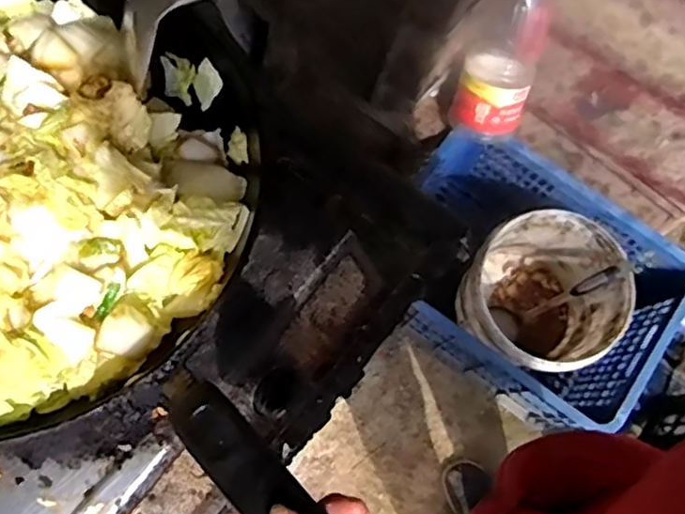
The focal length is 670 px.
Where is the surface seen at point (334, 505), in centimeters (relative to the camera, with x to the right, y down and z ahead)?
(-0.4, 12.7, 34.3)

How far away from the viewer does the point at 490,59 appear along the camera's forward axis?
3.470 ft

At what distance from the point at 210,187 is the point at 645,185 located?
88.7 cm

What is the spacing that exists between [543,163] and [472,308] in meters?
0.280

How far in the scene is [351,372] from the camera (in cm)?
65.7

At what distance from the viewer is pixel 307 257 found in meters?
0.569

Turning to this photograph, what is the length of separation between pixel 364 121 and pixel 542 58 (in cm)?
35.3

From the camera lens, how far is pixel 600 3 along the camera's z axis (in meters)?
0.987

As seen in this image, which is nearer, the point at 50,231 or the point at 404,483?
the point at 50,231

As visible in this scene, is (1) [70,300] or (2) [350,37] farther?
(2) [350,37]

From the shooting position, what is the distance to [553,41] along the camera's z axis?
107.7cm

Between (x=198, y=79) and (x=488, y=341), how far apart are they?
0.760 m

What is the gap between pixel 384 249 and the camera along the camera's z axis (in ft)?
2.228

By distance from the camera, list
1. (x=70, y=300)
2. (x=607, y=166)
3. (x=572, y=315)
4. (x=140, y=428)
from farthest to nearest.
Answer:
(x=572, y=315) → (x=607, y=166) → (x=140, y=428) → (x=70, y=300)

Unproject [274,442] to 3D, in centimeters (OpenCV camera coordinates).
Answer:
(-6.3, 17.3, 62.8)

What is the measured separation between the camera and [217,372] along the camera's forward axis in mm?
544

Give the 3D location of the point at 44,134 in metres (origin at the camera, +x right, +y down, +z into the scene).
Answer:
(-0.190, -0.078, 0.430)

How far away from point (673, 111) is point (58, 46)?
90.6cm

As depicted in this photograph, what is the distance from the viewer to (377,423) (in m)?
1.332

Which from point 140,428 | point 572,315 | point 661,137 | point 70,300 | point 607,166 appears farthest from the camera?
point 572,315

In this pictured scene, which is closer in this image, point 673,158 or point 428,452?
point 673,158

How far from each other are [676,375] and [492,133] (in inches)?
26.97

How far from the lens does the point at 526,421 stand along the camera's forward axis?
1312mm
